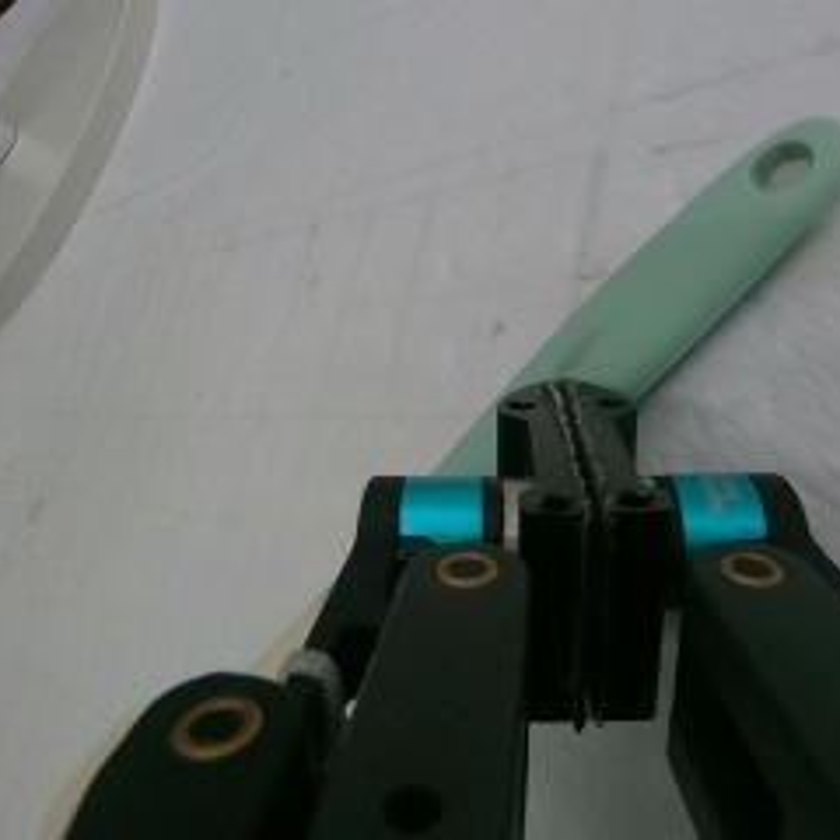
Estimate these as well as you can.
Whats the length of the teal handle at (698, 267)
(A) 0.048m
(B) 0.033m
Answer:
(A) 0.048m
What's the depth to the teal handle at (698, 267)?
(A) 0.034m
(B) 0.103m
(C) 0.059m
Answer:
(B) 0.103m
